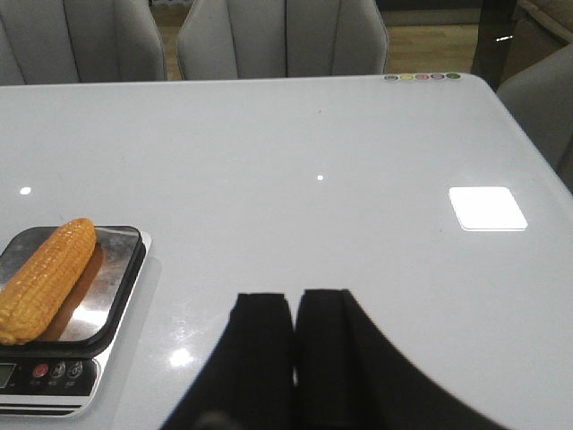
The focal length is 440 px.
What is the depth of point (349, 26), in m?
0.985
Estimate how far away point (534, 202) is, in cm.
53.2
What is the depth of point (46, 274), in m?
0.376
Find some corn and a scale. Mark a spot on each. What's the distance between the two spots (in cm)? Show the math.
Corn: pixel (32, 296), depth ≈ 35.9 cm
Scale: pixel (50, 375), depth ≈ 36.0 cm
Difference across the image ≈ 6.6 cm
Depth difference = 36.0 - 35.9 = 0.1 cm
Total distance = √(difference across the image² + depth difference²) = √(6.6² + 0.1²) = 6.6 cm
